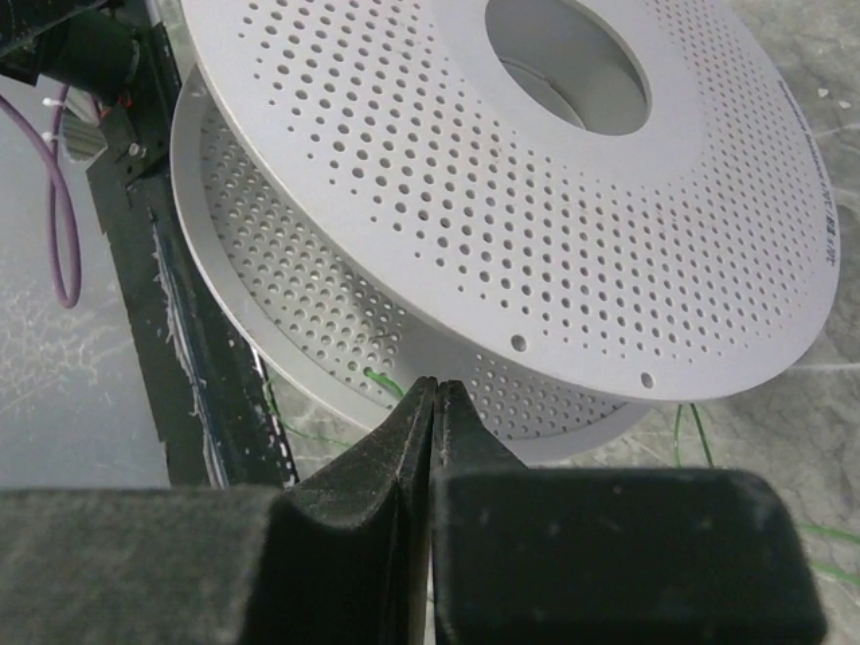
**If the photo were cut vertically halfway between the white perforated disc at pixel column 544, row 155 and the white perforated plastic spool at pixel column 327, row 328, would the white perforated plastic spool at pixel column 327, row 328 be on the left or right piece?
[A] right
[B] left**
B

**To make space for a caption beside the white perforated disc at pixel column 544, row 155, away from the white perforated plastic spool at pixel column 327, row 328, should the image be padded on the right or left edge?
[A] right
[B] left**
A

